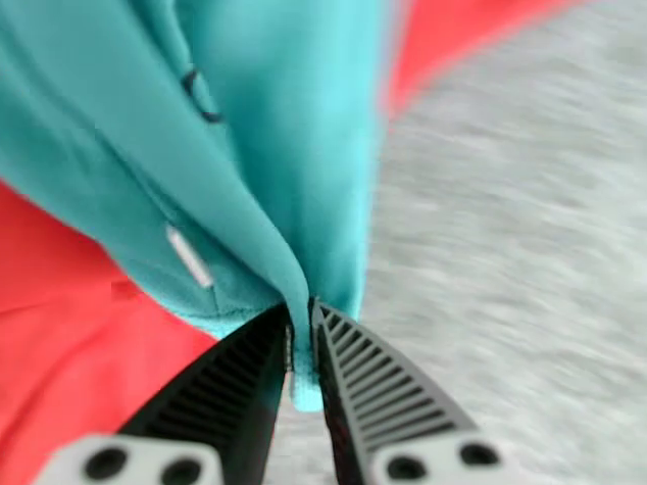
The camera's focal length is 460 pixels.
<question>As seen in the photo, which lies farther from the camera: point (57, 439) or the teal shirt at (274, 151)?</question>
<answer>Point (57, 439).</answer>
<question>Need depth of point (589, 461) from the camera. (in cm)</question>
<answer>Approx. 17.7 centimeters.</answer>
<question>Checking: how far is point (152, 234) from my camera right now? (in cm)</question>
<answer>Approx. 12.6 centimeters.</answer>
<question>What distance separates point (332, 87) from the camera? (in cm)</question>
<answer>Approx. 12.5 centimeters.</answer>
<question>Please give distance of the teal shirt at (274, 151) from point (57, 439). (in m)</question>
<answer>Approx. 0.117 meters.</answer>
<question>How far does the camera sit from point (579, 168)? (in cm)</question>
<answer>Approx. 15.2 centimeters.</answer>
